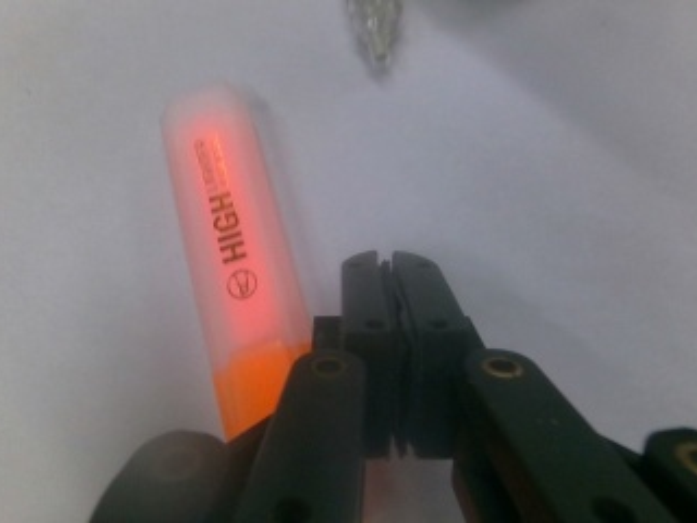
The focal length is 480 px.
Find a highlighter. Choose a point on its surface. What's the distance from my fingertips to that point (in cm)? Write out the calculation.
Where the fingertips would meet: pixel (380, 288), depth ~ 11.2 cm
Highlighter: pixel (240, 260), depth ~ 11.3 cm
Forward = object depth - fingertip depth = 11.3 - 11.2 = 0.1 cm
Right of the fingertips ~ -3.3 cm
Down from the fingertips ~ -0.7 cm
Distance = sqrt(forward**2 + right**2 + down**2) = sqrt(0.1**2 + (-3.3)**2 + (-0.7)**2) = 3.4 cm
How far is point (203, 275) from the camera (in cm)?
11.5
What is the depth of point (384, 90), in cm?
14.3
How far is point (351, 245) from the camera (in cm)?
12.7
